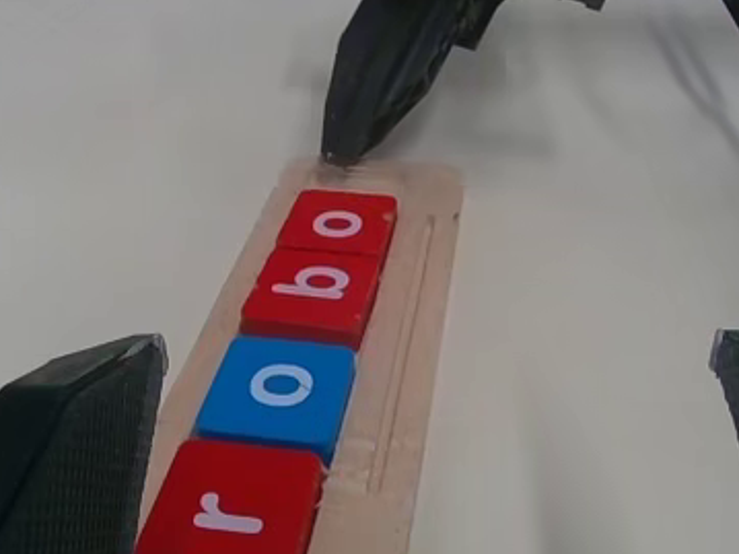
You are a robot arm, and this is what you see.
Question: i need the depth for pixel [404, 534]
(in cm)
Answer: It's roughly 15.0 cm from the lens.

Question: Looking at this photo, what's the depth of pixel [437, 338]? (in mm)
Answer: Roughly 193 mm from the viewpoint.

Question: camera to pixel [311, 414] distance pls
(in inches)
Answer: Around 6.6 in.

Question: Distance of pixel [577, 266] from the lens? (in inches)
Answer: Somewhere near 8.9 in.

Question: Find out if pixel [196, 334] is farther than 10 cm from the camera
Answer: Yes

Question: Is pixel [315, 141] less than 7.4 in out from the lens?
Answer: No

